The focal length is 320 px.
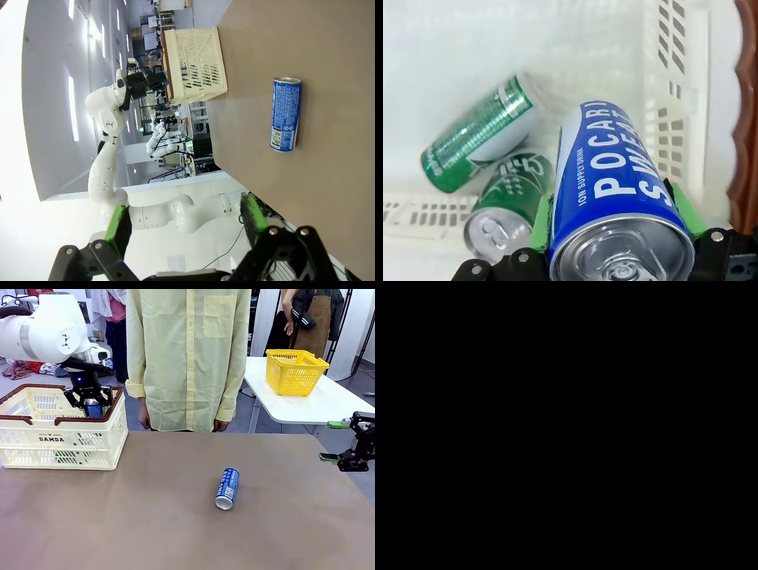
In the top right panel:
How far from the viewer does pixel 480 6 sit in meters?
0.29

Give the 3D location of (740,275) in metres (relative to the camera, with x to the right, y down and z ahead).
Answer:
(0.059, 0.049, 0.096)

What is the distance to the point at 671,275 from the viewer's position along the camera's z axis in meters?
0.11

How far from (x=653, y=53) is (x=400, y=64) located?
260 millimetres

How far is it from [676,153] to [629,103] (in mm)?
105

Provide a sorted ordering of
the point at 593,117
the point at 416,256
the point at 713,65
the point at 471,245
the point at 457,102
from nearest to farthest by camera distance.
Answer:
the point at 713,65 → the point at 593,117 → the point at 471,245 → the point at 416,256 → the point at 457,102

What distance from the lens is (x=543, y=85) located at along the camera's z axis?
30.8 centimetres

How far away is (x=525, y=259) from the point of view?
4.11 inches

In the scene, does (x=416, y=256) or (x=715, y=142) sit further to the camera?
(x=416, y=256)

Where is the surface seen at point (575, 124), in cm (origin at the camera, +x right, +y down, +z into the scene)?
(0.3, -0.9, 18.0)

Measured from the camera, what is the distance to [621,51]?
296 mm

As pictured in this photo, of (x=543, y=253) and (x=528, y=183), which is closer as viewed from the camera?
(x=543, y=253)

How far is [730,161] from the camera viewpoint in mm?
123

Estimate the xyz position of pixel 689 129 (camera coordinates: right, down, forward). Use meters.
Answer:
(0.072, -0.006, 0.188)

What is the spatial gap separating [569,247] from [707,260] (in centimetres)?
4.5

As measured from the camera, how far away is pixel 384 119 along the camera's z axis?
324 mm

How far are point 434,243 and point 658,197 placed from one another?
0.22 metres

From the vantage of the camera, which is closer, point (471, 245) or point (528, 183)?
point (471, 245)

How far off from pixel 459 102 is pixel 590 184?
0.24 metres

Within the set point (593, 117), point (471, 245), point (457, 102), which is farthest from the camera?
point (457, 102)

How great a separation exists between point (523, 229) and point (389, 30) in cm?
25.5

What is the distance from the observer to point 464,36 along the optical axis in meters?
0.29

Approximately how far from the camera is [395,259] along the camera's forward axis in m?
0.23
